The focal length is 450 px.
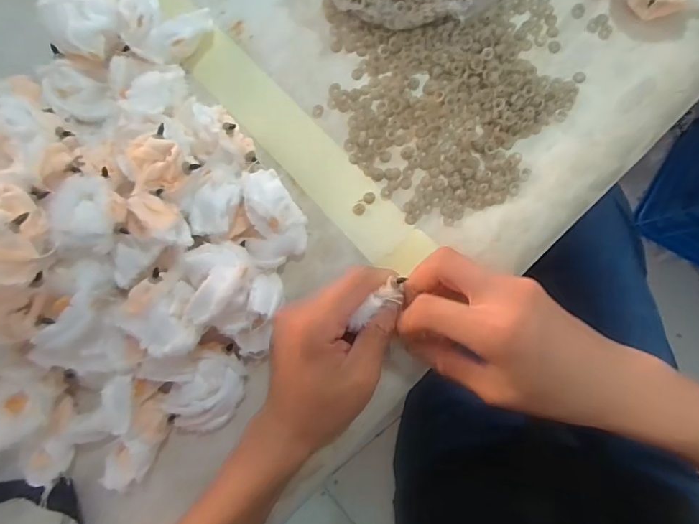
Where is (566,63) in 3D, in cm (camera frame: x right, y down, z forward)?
(16.4, -15.0, 33.5)

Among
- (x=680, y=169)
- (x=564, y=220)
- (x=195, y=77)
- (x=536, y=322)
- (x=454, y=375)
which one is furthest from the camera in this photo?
(x=680, y=169)

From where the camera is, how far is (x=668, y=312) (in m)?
0.952

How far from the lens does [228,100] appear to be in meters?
0.367

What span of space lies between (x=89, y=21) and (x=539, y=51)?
33.3cm

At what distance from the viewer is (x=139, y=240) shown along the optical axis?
30.7 centimetres

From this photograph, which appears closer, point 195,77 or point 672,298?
point 195,77

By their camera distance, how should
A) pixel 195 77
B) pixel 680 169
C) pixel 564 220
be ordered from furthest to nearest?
1. pixel 680 169
2. pixel 195 77
3. pixel 564 220

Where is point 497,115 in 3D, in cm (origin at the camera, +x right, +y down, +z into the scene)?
(11.0, -10.8, 33.2)

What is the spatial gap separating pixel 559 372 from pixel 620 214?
0.366 meters

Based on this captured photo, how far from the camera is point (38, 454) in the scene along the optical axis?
34.1 cm

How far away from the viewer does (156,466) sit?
34.8cm

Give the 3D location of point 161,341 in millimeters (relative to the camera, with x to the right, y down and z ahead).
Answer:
(-119, 51, 293)

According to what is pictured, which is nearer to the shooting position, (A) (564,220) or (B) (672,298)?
(A) (564,220)

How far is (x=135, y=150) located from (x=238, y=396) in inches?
7.34

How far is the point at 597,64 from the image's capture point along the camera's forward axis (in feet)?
1.090

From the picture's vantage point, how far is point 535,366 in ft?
0.791

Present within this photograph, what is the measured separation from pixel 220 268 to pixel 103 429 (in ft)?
0.468

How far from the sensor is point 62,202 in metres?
0.283

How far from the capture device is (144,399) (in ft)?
1.092

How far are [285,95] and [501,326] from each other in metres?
0.246

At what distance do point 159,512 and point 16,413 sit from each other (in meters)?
0.122

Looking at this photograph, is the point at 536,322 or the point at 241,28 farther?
the point at 241,28
